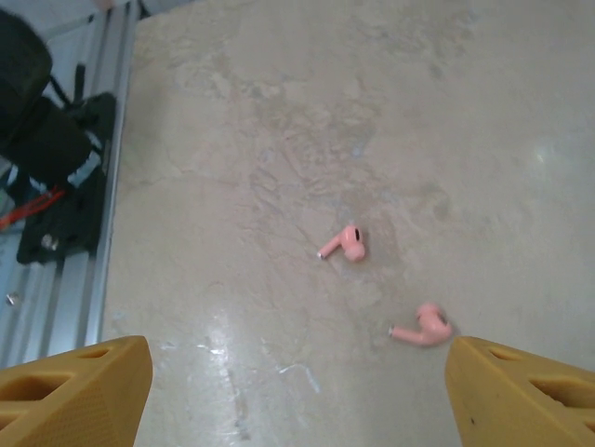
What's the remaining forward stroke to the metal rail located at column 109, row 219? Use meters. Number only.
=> 0.211
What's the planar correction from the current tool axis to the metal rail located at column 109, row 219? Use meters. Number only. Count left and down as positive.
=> [0.164, 0.068]
